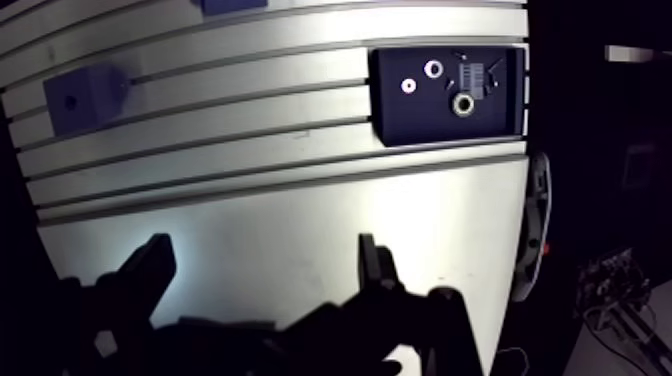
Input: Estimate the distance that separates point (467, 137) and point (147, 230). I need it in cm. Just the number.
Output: 47.7
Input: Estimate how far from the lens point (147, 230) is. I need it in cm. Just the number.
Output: 51.5
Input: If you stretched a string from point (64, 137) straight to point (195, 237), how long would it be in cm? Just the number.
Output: 25.4
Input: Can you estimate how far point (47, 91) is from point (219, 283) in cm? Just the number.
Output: 37.6
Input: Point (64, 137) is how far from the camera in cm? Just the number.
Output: 45.7
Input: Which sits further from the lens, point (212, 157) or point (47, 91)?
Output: point (212, 157)
